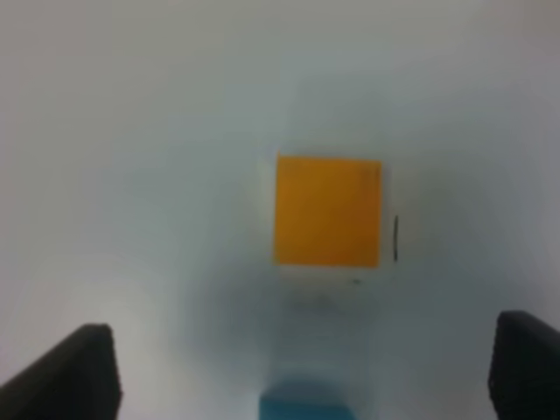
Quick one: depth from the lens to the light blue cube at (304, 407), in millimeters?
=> 221 mm.
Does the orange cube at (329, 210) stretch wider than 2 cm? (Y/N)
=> Y.
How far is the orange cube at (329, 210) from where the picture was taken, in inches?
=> 7.5 in.
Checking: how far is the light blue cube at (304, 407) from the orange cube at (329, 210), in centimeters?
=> 8.7 cm.
